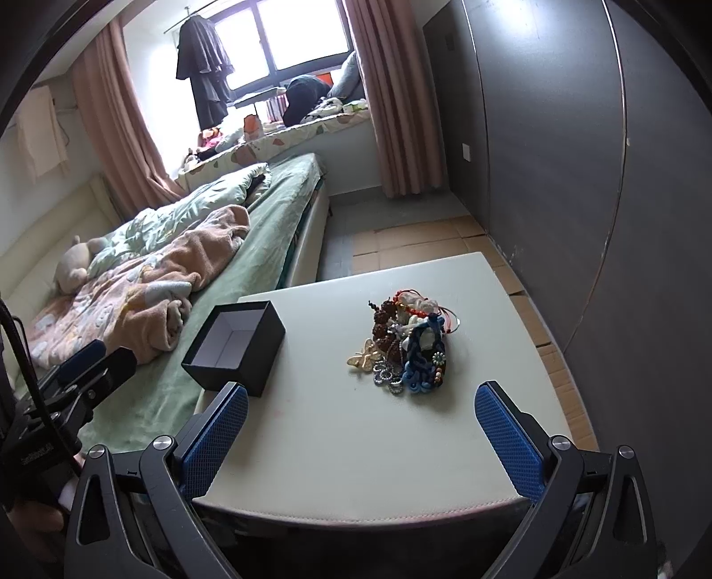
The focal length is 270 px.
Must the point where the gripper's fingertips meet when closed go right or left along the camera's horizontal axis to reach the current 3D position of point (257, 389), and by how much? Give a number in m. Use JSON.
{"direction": "left", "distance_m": 0.123}

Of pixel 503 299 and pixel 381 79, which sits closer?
pixel 503 299

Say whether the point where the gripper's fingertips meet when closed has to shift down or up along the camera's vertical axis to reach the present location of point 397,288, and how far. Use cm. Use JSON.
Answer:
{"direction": "up", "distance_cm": 6.3}

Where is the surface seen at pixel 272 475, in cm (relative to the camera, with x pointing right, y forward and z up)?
(-8.9, 22.8, -16.9)

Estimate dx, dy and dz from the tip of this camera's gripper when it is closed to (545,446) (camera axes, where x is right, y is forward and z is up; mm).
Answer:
(54, -70, -5)

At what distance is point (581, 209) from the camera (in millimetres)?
469

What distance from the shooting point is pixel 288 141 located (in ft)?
4.877

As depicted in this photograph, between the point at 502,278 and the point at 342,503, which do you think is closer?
the point at 342,503

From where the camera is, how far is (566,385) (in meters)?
0.597

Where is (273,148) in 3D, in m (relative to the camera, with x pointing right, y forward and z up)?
(-0.562, 1.507, 1.026)

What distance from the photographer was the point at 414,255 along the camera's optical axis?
47.69 inches

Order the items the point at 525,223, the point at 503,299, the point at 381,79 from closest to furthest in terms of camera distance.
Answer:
the point at 503,299
the point at 525,223
the point at 381,79

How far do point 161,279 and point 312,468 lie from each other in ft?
1.639

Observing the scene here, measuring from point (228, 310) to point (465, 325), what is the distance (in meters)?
0.329

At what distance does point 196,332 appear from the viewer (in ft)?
1.403

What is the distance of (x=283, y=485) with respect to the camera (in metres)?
0.218

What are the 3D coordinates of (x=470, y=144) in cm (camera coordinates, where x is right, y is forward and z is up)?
(53.0, 107.6, 78.1)

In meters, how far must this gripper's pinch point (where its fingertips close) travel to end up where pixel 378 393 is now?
0.163

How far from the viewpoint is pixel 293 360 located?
1.116ft

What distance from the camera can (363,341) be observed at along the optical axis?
0.338 metres

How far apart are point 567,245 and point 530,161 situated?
0.953ft

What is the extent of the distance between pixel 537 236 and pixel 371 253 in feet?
2.521

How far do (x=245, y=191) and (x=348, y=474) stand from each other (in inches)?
38.91

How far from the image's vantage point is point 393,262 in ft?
3.947

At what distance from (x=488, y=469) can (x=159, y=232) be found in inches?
48.43

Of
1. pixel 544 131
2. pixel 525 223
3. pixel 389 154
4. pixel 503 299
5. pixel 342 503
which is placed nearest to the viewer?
pixel 342 503

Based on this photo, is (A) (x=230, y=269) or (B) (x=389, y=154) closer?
(A) (x=230, y=269)
